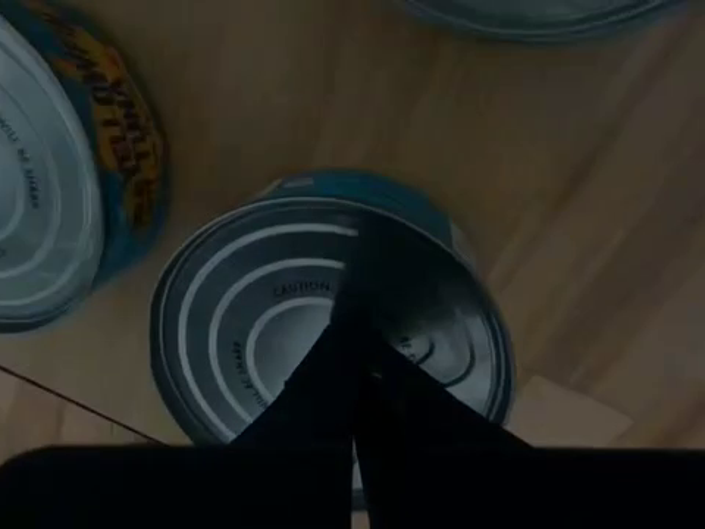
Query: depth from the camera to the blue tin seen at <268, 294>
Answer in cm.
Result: 11.1 cm
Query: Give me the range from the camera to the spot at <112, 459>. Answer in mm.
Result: 34 mm
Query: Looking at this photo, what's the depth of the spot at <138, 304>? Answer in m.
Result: 0.195 m
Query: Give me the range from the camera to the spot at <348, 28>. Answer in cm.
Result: 14.2 cm
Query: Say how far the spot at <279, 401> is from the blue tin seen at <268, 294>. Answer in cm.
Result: 4.5 cm
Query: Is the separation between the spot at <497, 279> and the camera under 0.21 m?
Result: yes
